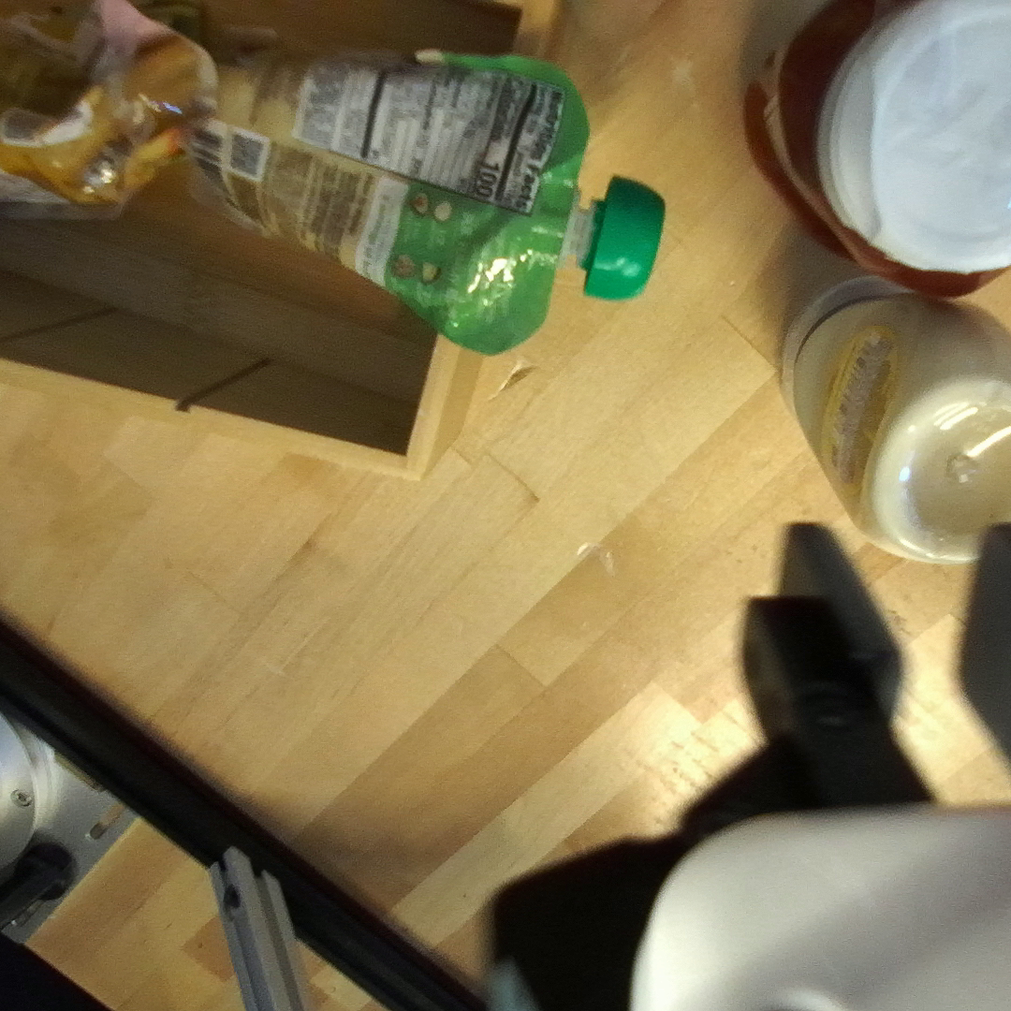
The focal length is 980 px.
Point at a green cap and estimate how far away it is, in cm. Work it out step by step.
Position in the image: (630, 209)
Opposite edges: (609, 299), (637, 182)
Span in the image = √((637 − 609)² + (299 − 182)²) = 120 px
Physical span ≈ 3.1 cm
Distance = focal length × physical span ÷ span in the image = 980 × 3.1 ÷ 120 = 25.3 cm
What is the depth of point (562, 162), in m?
0.257
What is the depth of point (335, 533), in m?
0.393
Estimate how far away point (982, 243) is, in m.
0.188
